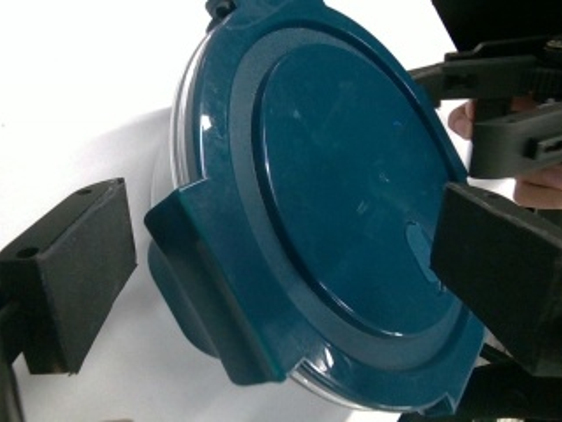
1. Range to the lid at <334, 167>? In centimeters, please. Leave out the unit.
12.2
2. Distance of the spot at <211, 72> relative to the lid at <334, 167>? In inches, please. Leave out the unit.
1.9
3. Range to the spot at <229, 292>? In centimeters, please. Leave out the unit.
8.5
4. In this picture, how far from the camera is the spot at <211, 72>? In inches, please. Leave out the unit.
3.7
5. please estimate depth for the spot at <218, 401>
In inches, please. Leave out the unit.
5.8
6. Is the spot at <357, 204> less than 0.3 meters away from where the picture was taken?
yes
